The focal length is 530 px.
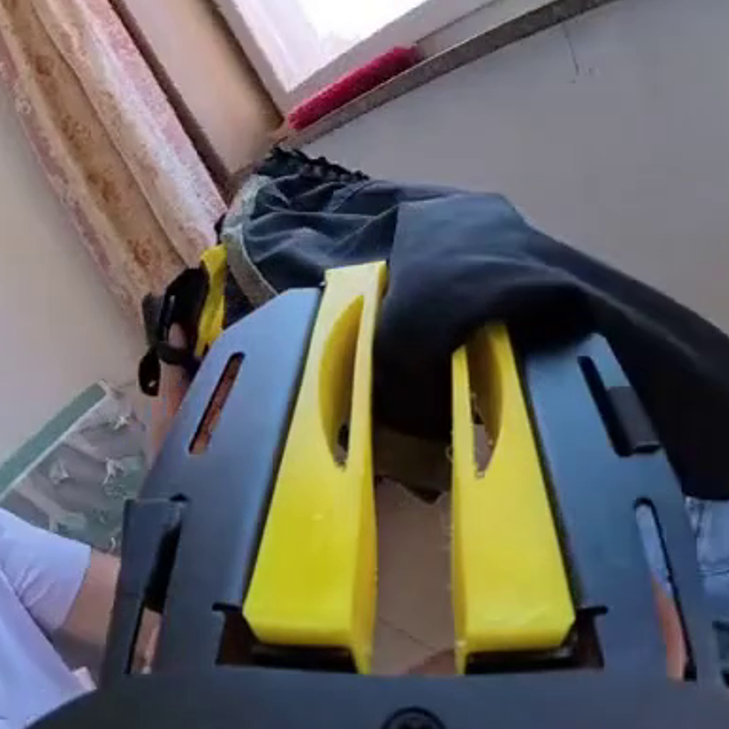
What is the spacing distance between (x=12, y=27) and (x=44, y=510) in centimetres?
112.2

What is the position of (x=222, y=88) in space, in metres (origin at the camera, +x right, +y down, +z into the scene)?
(-0.350, -0.645, 1.131)

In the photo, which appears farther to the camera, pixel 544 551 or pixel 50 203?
pixel 50 203

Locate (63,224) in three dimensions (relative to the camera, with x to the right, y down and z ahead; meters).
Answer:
(-0.762, -0.339, 1.189)

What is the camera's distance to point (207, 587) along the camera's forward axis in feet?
0.217

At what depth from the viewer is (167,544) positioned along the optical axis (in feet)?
0.238

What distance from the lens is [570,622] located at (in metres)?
0.059

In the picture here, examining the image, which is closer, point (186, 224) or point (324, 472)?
point (324, 472)

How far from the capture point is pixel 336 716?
0.158 feet

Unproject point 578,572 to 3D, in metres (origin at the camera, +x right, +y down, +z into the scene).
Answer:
(0.028, 0.028, 0.063)

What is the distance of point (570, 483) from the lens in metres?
0.073

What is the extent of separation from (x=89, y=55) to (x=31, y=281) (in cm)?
55.5

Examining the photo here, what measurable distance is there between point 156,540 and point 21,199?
1413mm

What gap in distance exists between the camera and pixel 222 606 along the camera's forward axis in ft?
0.213

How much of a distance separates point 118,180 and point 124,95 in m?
0.201

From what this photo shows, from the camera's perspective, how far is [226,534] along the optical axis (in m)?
0.072

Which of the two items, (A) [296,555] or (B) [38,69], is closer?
(A) [296,555]

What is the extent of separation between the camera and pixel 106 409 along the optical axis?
1208 mm

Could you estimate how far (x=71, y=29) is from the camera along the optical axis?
90.1cm

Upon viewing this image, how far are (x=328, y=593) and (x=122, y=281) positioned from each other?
51.11 inches
